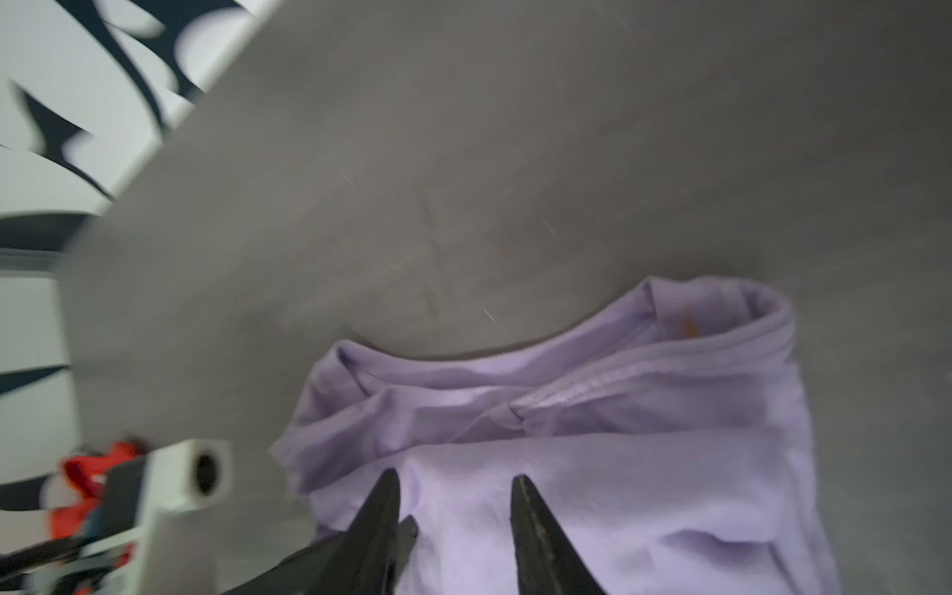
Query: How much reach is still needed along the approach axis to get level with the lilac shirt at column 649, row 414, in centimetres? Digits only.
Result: 4.2
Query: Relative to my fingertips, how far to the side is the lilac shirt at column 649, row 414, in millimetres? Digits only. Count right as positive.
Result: +83
